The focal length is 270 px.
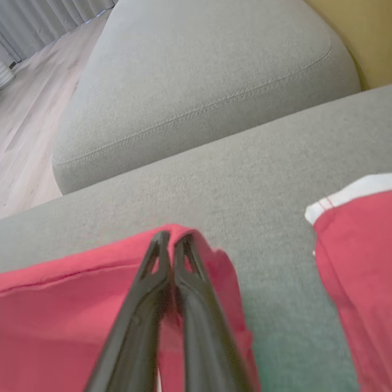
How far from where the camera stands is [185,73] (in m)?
0.45

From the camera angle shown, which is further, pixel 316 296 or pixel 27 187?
pixel 27 187

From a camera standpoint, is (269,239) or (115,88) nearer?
(269,239)

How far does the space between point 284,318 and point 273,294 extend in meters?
0.01

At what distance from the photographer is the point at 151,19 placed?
0.68 metres

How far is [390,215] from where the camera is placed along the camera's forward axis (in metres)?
0.14

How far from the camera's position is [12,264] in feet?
0.90

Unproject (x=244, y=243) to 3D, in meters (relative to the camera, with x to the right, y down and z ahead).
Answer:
(0.034, 0.034, 0.196)

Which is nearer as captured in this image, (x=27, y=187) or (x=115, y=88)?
(x=115, y=88)

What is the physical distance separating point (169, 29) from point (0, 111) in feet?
7.65

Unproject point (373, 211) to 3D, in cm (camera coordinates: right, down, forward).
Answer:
(9.3, 0.8, 14.9)

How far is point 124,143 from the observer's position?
448 millimetres

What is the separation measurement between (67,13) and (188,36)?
3298 millimetres

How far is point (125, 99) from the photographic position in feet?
1.56

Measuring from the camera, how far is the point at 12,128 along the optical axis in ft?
5.85

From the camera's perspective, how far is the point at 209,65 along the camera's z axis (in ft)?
1.46

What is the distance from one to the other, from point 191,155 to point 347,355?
0.23 m
